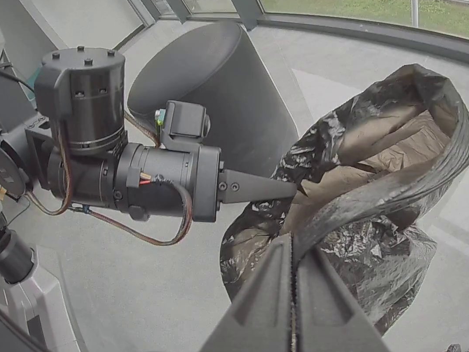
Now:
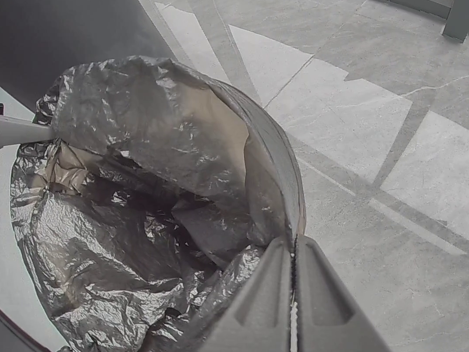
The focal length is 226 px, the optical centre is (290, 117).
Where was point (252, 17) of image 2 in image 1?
[337, 78]
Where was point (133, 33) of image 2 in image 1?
[277, 107]
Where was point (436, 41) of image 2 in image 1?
out of view
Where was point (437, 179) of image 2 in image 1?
out of view
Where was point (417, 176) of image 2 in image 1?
out of view
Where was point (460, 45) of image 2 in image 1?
out of view
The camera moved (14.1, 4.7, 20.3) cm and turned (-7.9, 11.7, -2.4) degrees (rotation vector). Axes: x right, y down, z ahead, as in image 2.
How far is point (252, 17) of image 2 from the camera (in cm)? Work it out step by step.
In image 1: (337, 78)
Lens distortion: too large to triangulate
Depth ≈ 71.7 cm
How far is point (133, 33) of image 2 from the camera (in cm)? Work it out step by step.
In image 1: (277, 107)
Lens distortion: too large to triangulate
Depth ≈ 35.1 cm
